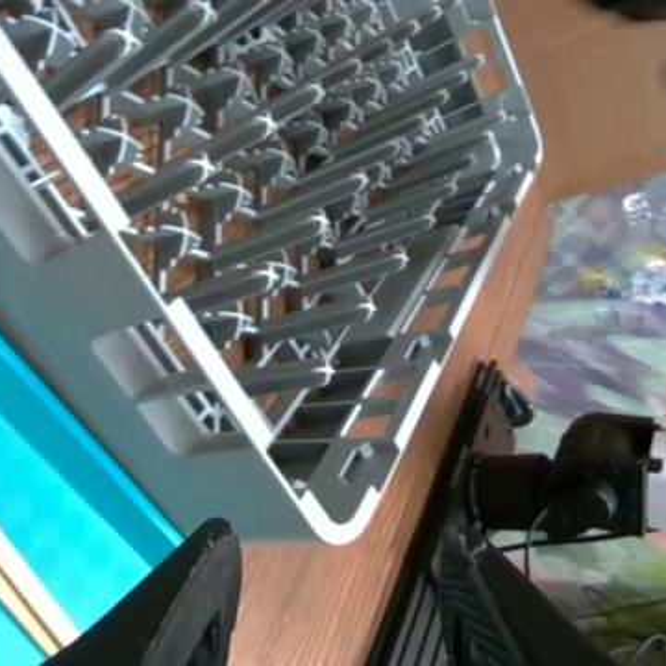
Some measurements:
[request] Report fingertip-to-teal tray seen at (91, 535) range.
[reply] 217mm
